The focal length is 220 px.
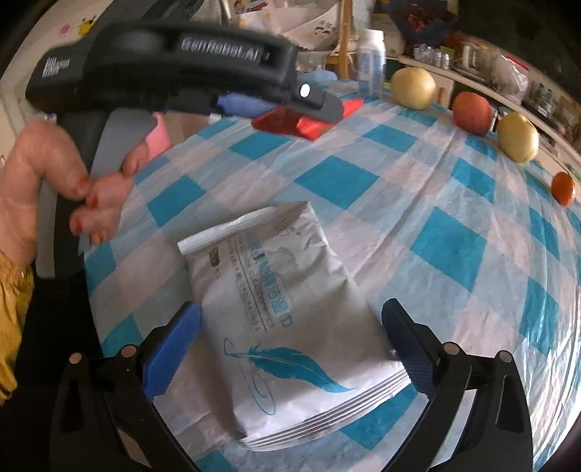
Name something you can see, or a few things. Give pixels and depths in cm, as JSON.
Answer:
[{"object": "flat white wipes pouch", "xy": [290, 316], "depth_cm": 10.1}]

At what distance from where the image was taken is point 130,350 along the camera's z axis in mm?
62

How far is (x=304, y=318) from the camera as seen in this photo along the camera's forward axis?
0.329 ft

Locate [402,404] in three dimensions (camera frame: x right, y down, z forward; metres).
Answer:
(0.057, 0.084, 0.081)

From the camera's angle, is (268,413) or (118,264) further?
(118,264)

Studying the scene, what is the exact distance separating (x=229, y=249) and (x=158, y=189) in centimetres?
15.2

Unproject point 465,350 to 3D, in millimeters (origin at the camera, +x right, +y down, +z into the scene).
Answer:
(102, 65, 90)

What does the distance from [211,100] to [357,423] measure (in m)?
0.228

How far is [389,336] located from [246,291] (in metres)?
0.076

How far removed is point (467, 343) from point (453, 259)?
2.36 inches

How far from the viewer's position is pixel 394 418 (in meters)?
0.077

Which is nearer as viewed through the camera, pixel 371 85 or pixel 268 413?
pixel 268 413

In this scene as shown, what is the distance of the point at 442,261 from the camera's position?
0.127 meters

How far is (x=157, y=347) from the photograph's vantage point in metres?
0.068

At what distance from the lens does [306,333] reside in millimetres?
96

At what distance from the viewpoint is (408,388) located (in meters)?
0.086

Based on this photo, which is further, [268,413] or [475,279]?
[475,279]

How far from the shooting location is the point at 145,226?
18.1 centimetres
